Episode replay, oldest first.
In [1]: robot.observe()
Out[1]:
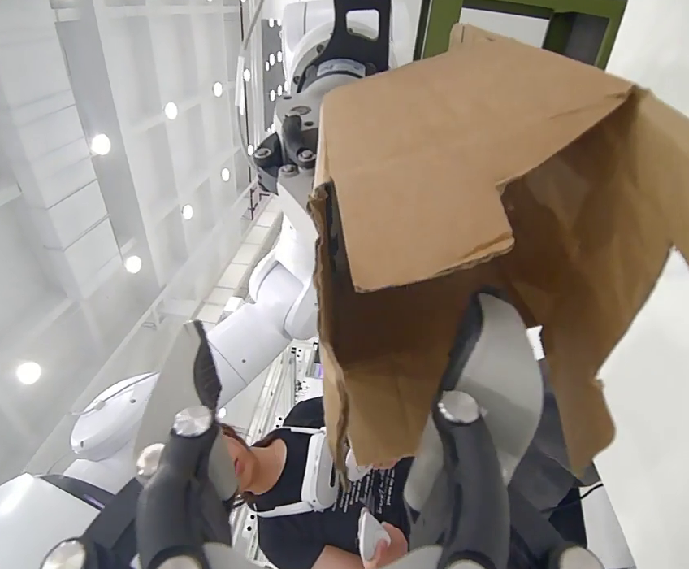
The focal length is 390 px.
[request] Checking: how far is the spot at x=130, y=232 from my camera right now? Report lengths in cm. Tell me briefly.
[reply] Approximately 491 cm.
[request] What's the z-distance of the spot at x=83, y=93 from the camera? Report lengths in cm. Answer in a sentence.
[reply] I'd say 423 cm.
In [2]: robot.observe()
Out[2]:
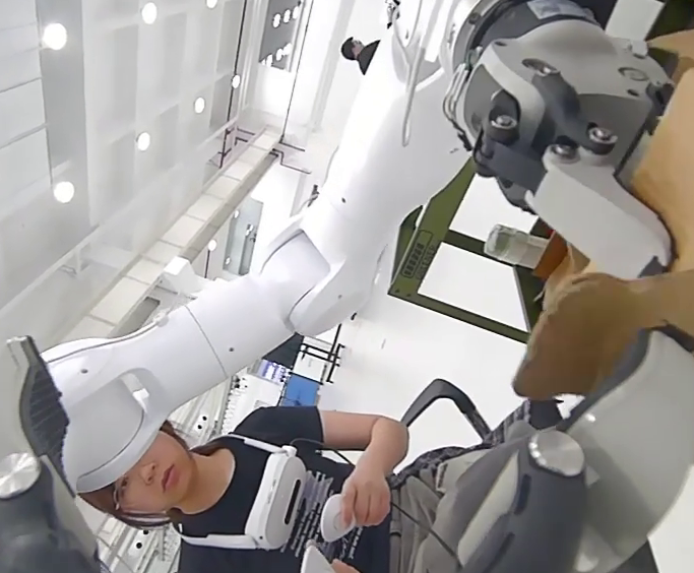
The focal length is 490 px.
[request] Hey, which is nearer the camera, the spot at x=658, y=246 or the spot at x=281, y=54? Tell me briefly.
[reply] Going with the spot at x=658, y=246.
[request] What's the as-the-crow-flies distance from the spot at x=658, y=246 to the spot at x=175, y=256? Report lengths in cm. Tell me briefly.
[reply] approx 615 cm
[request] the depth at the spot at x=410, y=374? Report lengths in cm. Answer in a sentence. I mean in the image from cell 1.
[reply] The spot at x=410, y=374 sits about 14 cm away.
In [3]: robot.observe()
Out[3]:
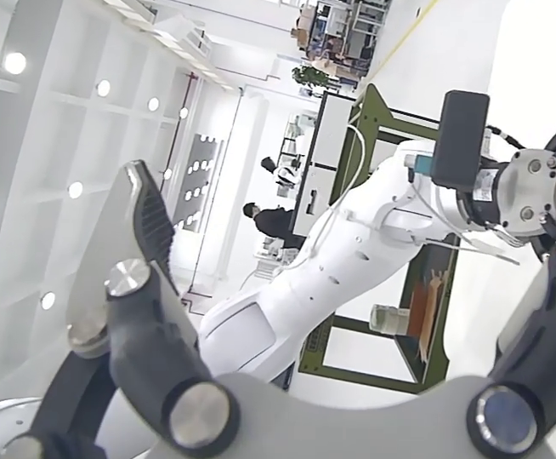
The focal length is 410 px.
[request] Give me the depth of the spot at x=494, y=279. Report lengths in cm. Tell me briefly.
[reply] Estimated at 53 cm.
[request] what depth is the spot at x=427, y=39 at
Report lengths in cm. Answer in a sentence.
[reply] The camera is 308 cm from the spot at x=427, y=39.
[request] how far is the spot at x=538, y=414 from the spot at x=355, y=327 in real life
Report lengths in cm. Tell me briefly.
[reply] Roughly 132 cm.
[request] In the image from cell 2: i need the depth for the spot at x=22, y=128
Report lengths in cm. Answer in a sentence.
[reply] It's 414 cm away.
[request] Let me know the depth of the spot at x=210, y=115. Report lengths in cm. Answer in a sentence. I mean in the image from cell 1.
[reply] That's 599 cm.
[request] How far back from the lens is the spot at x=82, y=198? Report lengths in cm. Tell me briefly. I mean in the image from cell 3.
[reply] Approximately 591 cm.
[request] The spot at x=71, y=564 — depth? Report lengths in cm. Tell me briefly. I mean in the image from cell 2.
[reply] Roughly 6 cm.
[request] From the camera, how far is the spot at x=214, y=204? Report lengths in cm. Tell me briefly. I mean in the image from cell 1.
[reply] 636 cm, roughly.
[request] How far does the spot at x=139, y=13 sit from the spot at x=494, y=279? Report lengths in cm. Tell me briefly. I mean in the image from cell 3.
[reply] Approximately 561 cm.
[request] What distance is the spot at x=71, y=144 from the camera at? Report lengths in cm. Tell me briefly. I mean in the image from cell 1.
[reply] Close to 412 cm.
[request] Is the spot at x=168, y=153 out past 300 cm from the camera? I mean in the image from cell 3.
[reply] Yes
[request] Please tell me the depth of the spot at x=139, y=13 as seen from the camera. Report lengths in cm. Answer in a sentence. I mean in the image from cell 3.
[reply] It's about 499 cm away.
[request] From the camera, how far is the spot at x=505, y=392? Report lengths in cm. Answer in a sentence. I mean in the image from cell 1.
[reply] I'd say 9 cm.
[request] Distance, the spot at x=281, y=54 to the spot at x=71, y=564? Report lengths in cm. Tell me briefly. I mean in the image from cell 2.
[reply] Roughly 738 cm in a straight line.
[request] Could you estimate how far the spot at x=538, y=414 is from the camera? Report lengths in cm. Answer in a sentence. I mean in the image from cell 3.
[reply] I'd estimate 6 cm.
